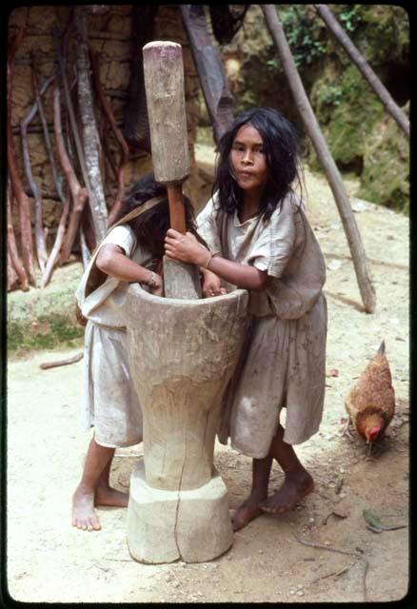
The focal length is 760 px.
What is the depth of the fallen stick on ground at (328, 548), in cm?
282.4
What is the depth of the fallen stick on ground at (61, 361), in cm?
467.2
